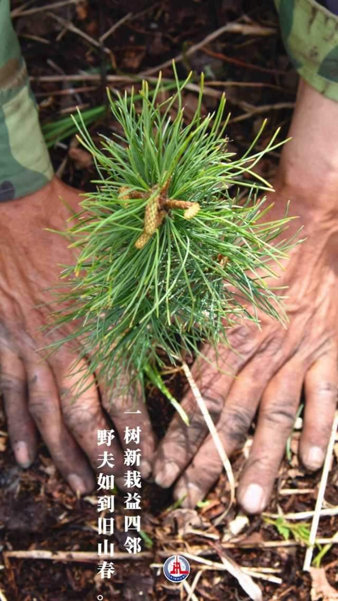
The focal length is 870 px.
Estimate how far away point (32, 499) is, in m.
0.509
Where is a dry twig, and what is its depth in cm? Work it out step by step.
Location: (212, 431)
Edge pixels: (184, 361), (233, 500)
Size in pixels = √((233 − 184)² + (500 − 361)²) = 147 px
Physical size ≈ 8.5 cm
Depth = focal length × physical size / size in pixels = 870 × 8.5 / 147 = 50.3 cm
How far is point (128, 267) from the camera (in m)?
0.380
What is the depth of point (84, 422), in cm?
51.4
